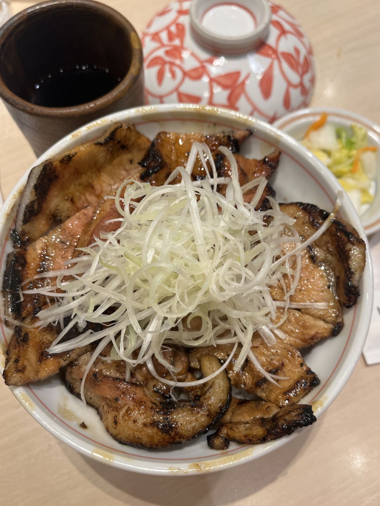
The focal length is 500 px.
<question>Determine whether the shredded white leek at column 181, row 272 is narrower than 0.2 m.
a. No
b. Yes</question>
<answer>b</answer>
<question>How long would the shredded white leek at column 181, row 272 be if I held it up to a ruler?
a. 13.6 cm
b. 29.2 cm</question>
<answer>a</answer>
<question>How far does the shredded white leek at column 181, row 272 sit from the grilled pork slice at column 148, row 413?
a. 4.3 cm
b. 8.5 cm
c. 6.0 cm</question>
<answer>c</answer>
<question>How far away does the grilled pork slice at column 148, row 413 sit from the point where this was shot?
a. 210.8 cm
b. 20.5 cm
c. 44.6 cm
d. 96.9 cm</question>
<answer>b</answer>
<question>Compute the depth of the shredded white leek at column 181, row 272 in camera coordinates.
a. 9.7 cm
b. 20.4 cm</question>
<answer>b</answer>
